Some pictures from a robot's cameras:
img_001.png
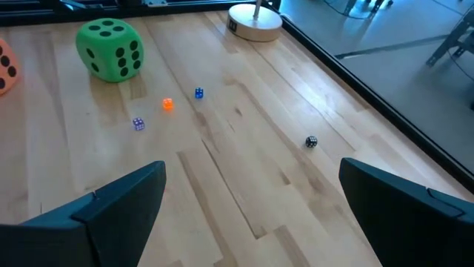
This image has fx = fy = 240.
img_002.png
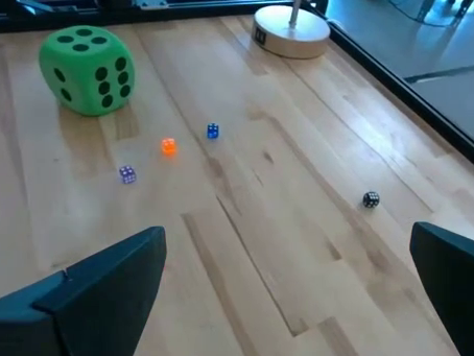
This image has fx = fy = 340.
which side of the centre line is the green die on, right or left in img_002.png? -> left
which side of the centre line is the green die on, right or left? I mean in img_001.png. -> left
